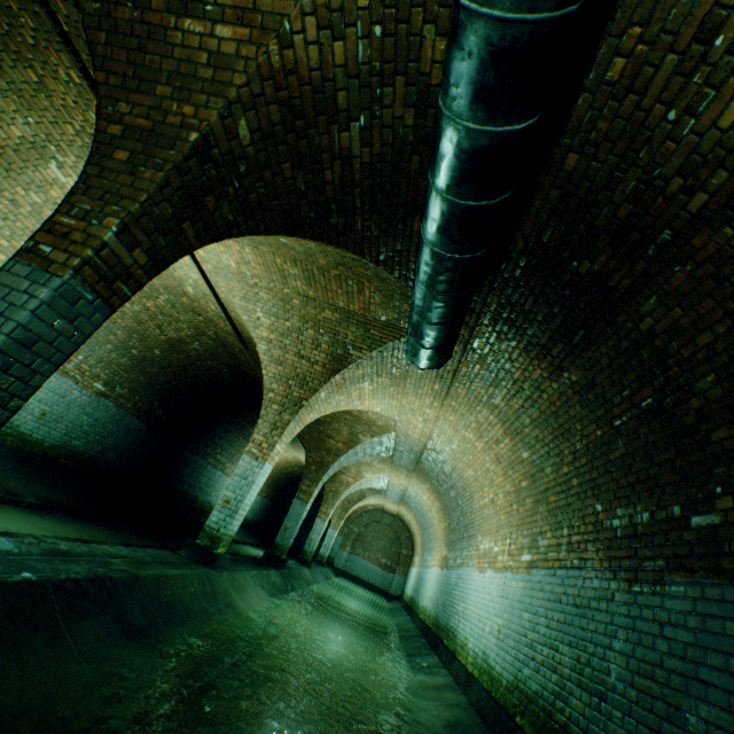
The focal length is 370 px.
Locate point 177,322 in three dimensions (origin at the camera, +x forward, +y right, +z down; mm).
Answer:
(9000, -4655, -1083)

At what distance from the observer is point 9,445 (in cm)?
723

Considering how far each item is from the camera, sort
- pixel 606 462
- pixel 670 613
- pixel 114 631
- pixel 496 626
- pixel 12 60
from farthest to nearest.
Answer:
pixel 496 626 > pixel 12 60 > pixel 606 462 > pixel 114 631 > pixel 670 613

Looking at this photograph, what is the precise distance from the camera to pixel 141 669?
115 inches

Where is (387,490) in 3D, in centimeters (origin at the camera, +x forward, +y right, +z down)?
(1823, 100, 613)

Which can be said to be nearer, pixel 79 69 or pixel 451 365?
pixel 79 69

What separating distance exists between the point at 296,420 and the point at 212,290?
3.09 metres

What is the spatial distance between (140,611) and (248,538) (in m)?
17.5

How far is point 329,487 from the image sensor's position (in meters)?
16.0

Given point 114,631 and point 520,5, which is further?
point 114,631

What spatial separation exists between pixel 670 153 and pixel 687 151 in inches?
3.9

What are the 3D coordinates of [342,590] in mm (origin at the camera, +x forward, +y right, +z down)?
(17719, -1190, 10770)

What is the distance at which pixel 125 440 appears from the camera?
10.2 meters

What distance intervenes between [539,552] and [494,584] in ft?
6.14

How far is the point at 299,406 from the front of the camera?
710 cm

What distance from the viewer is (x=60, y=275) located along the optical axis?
2393 mm

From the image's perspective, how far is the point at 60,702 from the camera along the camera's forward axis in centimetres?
219

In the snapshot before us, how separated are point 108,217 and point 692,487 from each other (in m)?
4.70

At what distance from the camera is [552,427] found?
4.94m

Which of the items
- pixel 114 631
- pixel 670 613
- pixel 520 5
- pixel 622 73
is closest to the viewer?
pixel 520 5

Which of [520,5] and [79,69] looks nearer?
[520,5]

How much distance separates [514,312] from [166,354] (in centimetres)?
894

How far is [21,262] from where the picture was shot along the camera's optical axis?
246cm
